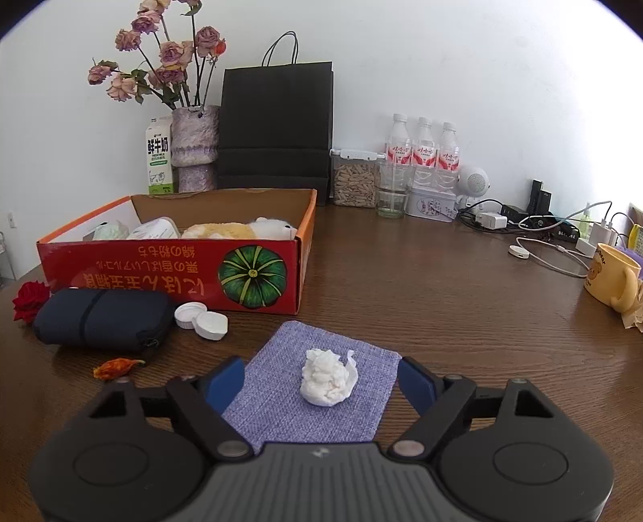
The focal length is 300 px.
A scanner reads this picture one horizontal line at a time, beginning with the bottom line. Which of the plush toy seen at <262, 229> or the white tissue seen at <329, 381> does it reach first? -> the white tissue
To move the box seen at <188, 269> farther from the frame's centre, would a left or right pan of the camera help? -> right
If a portrait-mode effect kept the foreground crisp and blurred the background, which of the white tissue or the plush toy would end up sharper? -> the white tissue
If a grayscale depth render shows close things white and distant things black, which would be whiter, the plush toy or the white tissue? -> the white tissue
If the box seen at <188, 269> were slid straight up to the top edge of the photo, would it still be in the left half? -> yes
If pixels are streamed from the bottom row upward, does the white tissue arrive after the plush toy? -> no
